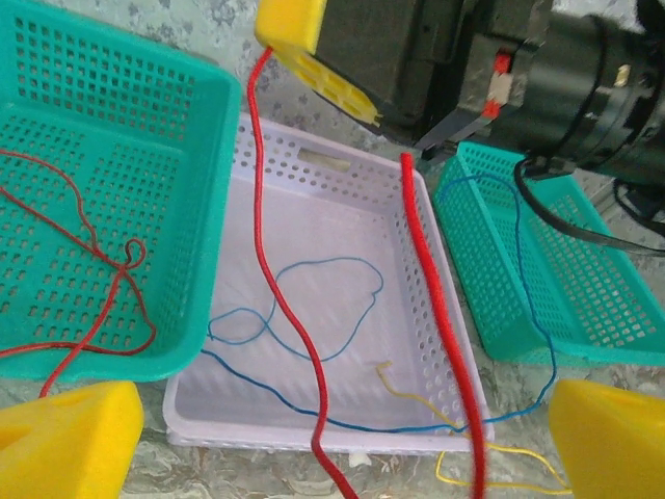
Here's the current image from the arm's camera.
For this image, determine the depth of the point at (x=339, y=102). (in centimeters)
17.8cm.
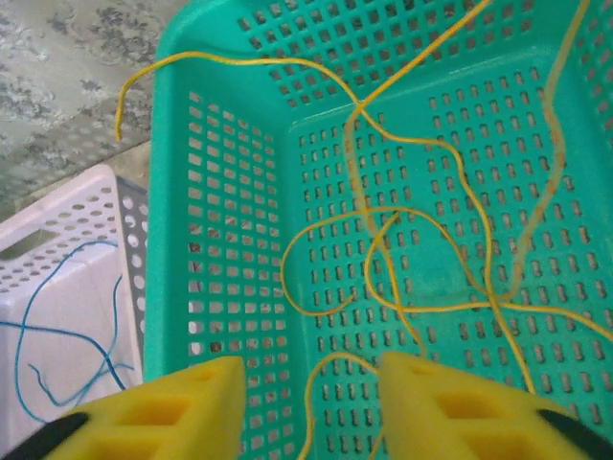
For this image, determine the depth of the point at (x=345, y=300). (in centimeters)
24.8cm.
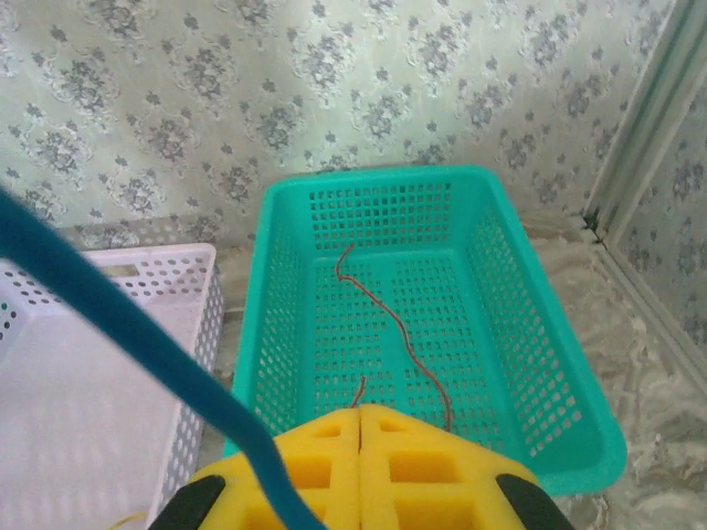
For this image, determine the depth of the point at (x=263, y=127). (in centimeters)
46.4cm.
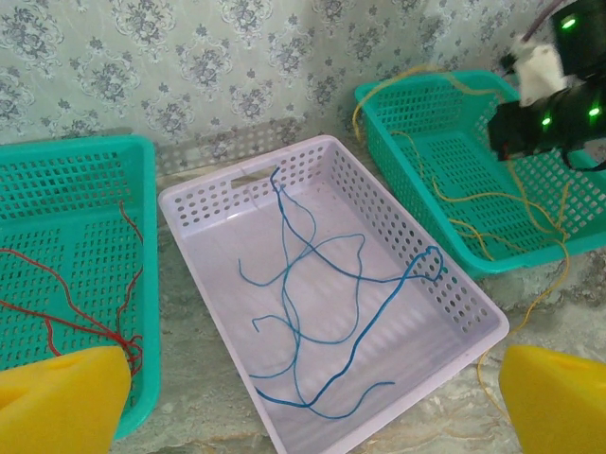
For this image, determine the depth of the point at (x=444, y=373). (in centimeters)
33.4cm.
